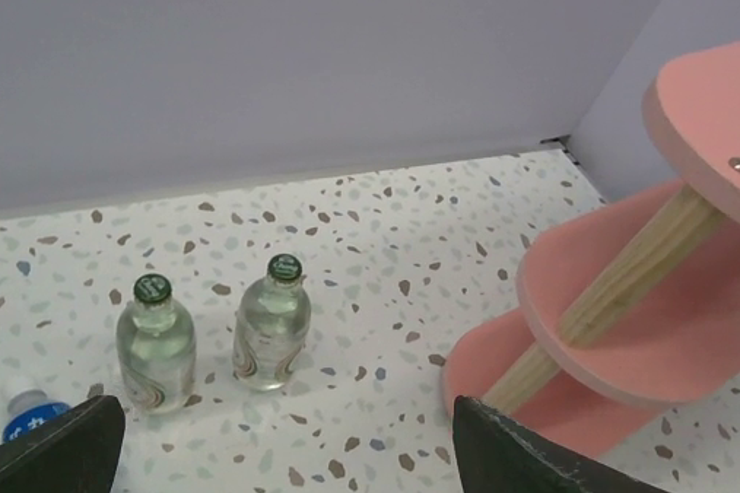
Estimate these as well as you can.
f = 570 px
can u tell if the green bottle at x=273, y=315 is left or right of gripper left
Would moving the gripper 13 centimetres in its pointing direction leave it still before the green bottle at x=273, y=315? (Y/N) Y
